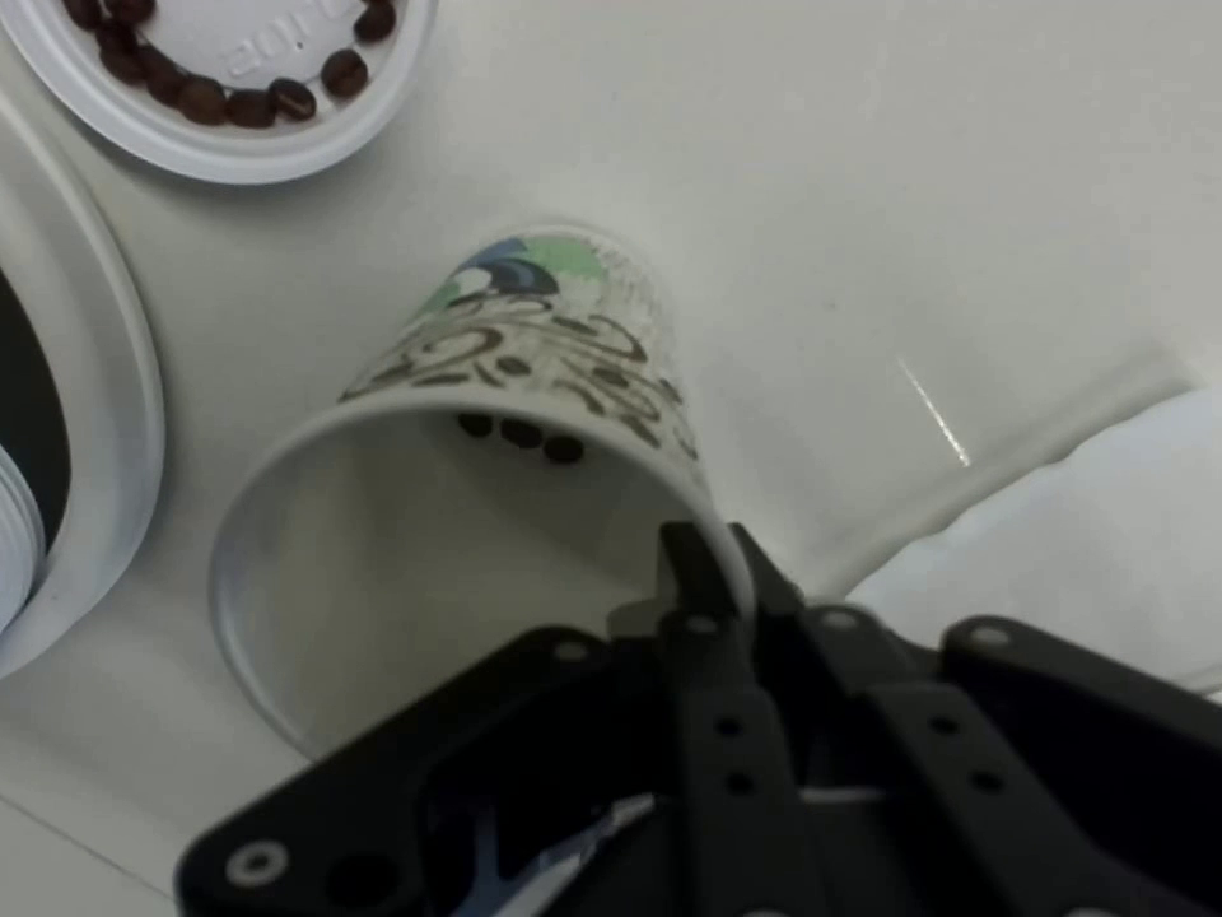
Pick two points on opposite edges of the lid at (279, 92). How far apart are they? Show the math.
Real size ~ 7.2 cm
Edges: (52, 92), (404, 92)
Size in pixels = 404 - 52 = 352 px
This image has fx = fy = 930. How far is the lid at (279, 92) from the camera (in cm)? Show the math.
Distance from the camera = focal length * real size / size in pixels = 930 * 7.2 / 352 = 19.0 cm
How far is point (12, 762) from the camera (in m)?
0.342
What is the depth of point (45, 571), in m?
0.257
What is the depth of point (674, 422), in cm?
15.7
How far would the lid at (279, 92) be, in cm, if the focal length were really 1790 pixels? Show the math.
Distance from the camera = focal length * real size / size in pixels = 1790 * 7.2 / 352 = 36.6 cm
